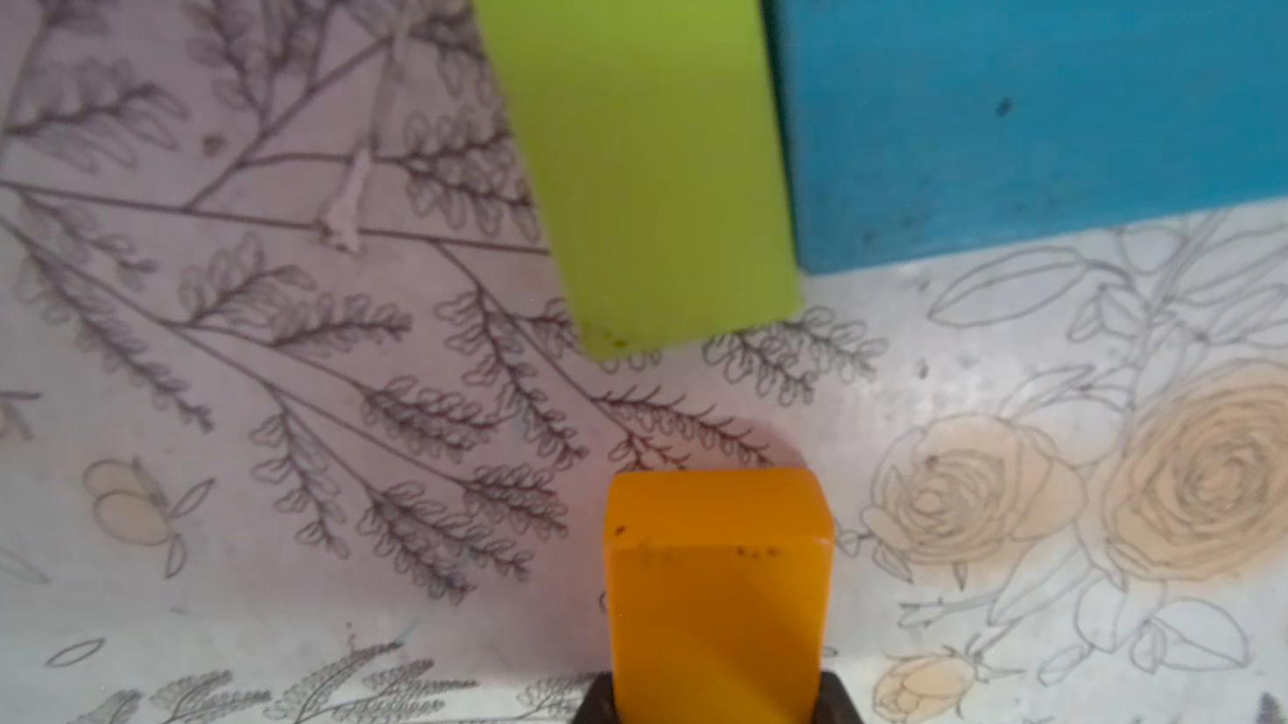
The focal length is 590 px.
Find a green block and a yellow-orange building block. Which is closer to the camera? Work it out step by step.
Green block: at (629, 88), depth ~ 5.1 cm
Yellow-orange building block: at (717, 615), depth ~ 7.4 cm
Comparison: 5.1 < 7.4
Answer: green block
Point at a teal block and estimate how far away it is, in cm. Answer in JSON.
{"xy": [1177, 62], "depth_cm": 5.3}
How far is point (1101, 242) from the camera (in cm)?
7.2
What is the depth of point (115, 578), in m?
0.082
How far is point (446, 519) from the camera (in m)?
0.082
